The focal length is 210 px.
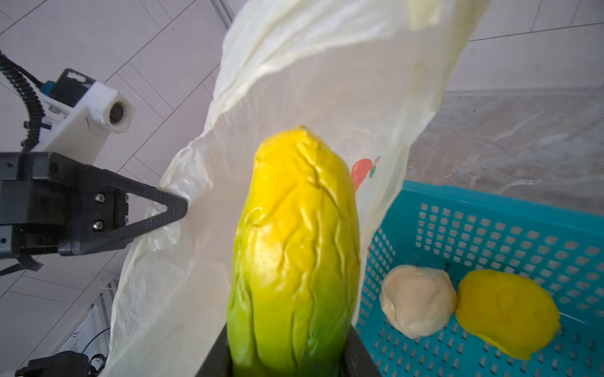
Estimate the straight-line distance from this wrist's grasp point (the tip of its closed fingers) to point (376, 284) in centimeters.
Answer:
22.1

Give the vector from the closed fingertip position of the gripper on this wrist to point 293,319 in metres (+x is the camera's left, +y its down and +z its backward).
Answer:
(-0.001, -0.021, 0.038)

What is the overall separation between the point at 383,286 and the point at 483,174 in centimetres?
22.8

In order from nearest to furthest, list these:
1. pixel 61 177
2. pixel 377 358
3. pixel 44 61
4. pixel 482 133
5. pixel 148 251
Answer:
pixel 61 177 → pixel 148 251 → pixel 377 358 → pixel 482 133 → pixel 44 61

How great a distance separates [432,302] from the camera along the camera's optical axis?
213mm

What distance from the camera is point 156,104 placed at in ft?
1.867

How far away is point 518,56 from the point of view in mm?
323

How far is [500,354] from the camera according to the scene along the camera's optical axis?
215 millimetres

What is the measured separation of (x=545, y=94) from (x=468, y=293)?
13.59 inches

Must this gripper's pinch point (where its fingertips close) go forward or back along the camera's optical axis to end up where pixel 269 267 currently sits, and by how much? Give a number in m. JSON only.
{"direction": "back", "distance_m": 0.036}

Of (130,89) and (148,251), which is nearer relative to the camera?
(148,251)

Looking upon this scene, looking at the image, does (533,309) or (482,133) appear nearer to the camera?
(533,309)

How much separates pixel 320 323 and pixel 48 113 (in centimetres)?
27.7

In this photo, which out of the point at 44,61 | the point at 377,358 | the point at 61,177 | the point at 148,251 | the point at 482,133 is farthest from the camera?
the point at 44,61

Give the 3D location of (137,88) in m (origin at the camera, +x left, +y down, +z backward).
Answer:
(0.391, -0.262, -0.535)

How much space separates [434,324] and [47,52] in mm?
795

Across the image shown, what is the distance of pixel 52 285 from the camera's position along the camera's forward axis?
1.675 ft

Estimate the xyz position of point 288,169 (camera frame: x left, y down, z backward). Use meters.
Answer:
(0.001, -0.008, -0.061)

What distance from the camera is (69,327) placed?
1.827 ft

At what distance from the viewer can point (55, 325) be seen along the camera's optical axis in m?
0.539

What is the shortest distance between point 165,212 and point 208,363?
6.42 inches

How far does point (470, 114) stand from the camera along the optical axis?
368 millimetres

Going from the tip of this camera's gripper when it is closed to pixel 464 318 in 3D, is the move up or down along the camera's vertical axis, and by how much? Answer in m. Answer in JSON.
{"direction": "down", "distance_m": 0.057}

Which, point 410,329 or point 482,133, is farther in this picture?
point 482,133

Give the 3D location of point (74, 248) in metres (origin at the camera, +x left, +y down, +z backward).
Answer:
(0.174, 0.037, -0.168)

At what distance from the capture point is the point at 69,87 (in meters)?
0.185

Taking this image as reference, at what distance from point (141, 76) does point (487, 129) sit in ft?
2.441
